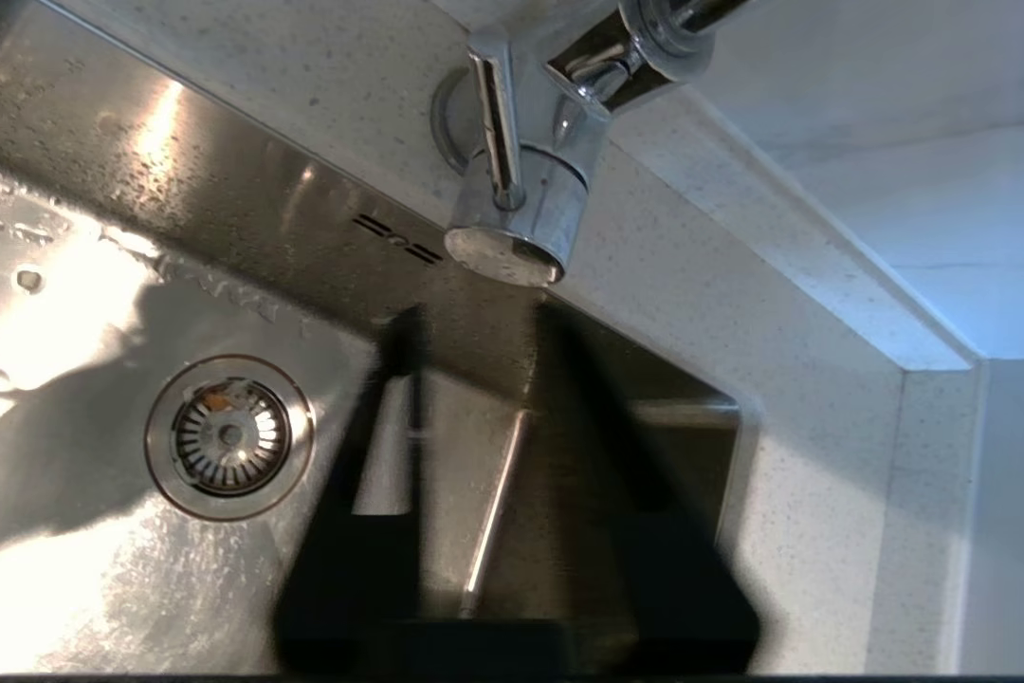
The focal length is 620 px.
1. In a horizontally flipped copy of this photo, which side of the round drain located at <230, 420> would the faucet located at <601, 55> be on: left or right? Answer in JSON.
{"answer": "left"}
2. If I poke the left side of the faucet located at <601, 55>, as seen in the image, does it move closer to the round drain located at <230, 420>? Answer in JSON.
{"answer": "no"}
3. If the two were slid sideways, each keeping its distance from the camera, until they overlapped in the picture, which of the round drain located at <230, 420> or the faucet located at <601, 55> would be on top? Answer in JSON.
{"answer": "the faucet"}
